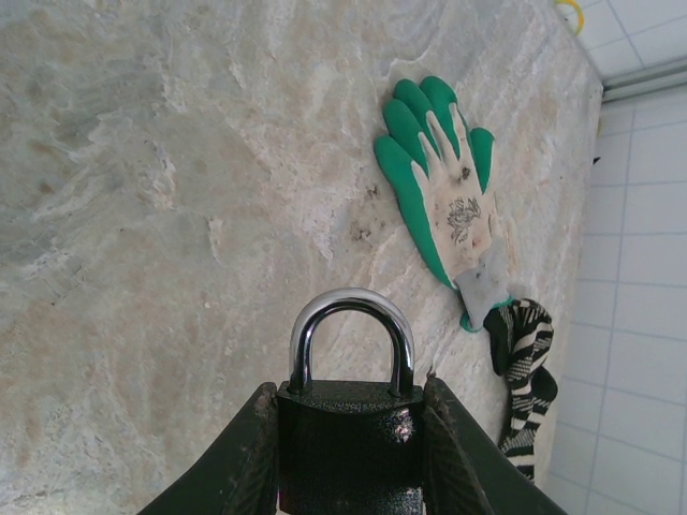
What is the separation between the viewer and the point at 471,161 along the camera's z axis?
1.135 feet

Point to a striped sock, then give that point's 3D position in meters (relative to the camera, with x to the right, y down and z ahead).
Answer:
(523, 365), at (0.181, 0.106, 0.418)

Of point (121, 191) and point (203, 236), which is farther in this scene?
point (203, 236)

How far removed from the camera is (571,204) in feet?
1.755

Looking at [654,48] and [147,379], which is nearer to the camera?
[147,379]

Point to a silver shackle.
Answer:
(351, 311)

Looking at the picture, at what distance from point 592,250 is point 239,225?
576mm

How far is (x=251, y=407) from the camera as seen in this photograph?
0.261 feet

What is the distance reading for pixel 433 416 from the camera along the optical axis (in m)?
0.078

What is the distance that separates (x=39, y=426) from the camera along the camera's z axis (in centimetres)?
18.2

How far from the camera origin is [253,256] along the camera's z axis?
0.248 m

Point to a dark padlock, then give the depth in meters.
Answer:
[349, 440], 0.088 meters

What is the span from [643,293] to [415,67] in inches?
18.15

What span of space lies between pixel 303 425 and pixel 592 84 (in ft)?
2.151

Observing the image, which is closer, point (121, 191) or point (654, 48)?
point (121, 191)

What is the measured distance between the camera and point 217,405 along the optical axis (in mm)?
235

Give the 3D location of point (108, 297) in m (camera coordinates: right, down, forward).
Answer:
(-0.111, 0.018, 0.199)

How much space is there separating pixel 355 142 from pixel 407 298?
128 mm

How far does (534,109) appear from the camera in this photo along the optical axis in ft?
1.524

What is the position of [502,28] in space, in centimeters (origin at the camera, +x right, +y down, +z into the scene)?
(16.1, -23.2, 41.9)
